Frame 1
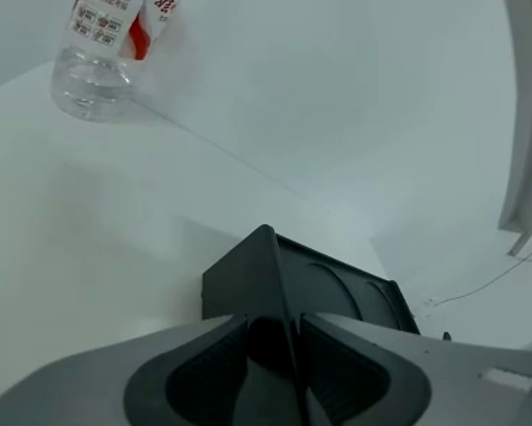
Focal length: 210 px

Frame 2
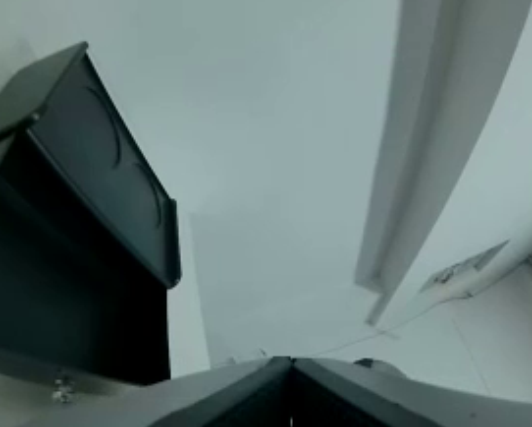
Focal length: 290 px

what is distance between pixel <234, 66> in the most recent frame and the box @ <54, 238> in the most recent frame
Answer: 40.5cm
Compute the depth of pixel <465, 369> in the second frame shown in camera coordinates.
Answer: 161.1cm
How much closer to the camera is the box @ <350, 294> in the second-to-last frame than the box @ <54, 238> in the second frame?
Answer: 8.9cm
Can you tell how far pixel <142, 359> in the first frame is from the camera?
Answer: 5.3cm
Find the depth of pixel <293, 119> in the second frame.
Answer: 61.4cm
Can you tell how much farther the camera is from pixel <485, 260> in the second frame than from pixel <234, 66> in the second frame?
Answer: 98.2cm
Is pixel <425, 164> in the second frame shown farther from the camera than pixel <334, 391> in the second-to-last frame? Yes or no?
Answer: yes
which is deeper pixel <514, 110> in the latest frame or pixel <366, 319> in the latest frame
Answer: pixel <366, 319> in the latest frame
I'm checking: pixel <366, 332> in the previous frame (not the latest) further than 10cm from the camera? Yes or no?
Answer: no
